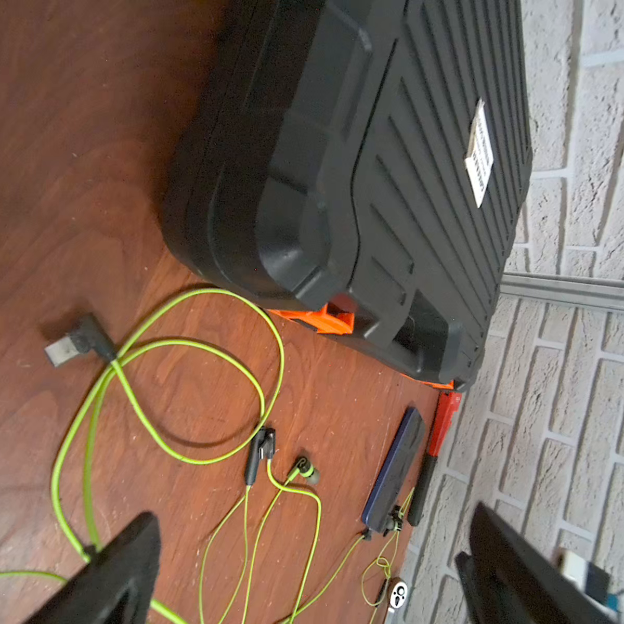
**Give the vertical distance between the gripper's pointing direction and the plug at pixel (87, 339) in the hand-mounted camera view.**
2.0 centimeters up.

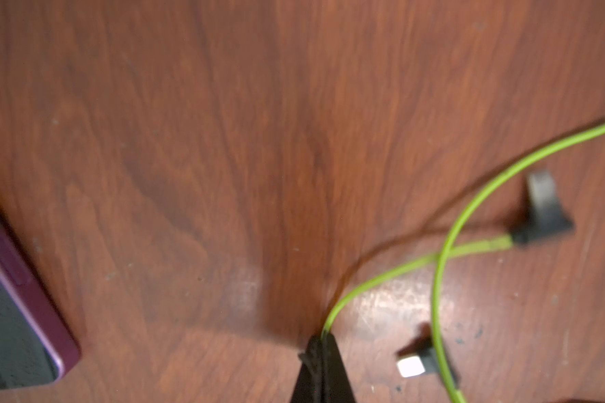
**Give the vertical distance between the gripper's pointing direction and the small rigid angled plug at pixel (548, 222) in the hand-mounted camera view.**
4.9 centimeters up.

